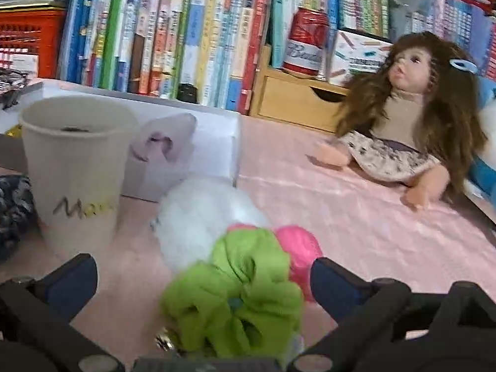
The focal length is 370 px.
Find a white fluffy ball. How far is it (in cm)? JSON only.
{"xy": [207, 211], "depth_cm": 23.1}
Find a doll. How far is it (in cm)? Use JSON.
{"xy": [405, 112], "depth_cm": 44.1}
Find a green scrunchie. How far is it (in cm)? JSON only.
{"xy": [236, 295], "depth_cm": 16.6}
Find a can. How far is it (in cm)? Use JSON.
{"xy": [306, 43], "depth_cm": 56.4}
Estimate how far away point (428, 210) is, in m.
0.384
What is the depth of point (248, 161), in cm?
43.5
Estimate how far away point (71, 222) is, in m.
0.214
